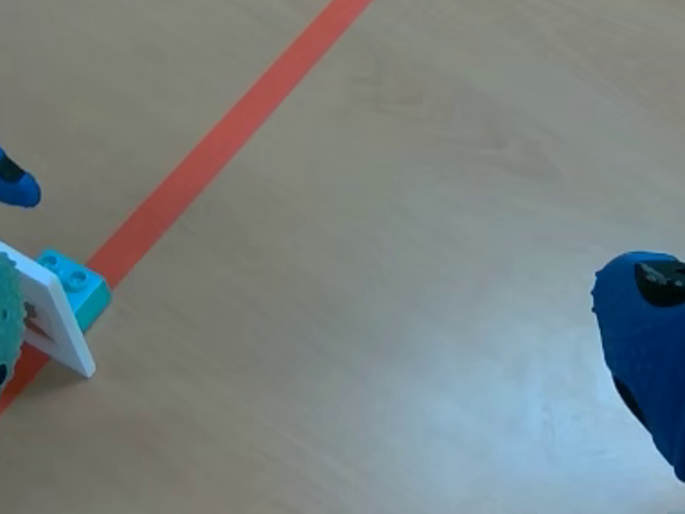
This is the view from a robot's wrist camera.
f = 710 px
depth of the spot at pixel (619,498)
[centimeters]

31.9 cm

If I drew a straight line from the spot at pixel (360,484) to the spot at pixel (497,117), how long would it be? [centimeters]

22.6 cm

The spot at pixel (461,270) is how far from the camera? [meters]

0.367 m

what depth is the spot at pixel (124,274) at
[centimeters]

35.2 cm

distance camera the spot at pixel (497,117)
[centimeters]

41.5 cm

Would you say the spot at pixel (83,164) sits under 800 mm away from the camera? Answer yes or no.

yes

